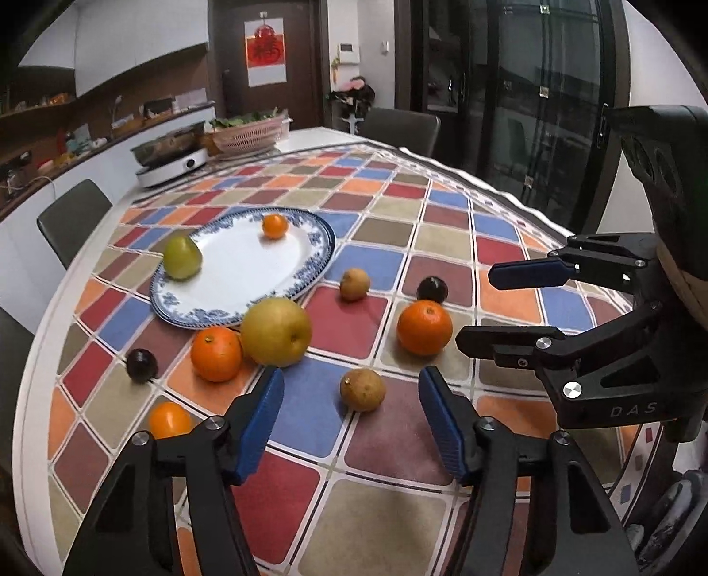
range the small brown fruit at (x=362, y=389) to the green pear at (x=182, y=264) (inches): 9
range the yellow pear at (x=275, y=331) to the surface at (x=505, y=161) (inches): 60
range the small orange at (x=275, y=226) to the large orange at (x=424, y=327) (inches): 8
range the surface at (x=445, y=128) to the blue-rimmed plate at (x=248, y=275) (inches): 90
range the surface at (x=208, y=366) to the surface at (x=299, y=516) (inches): 4
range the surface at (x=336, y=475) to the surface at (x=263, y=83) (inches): 100
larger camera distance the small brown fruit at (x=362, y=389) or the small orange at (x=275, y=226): small orange
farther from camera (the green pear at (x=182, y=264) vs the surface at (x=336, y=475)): green pear at (x=182, y=264)
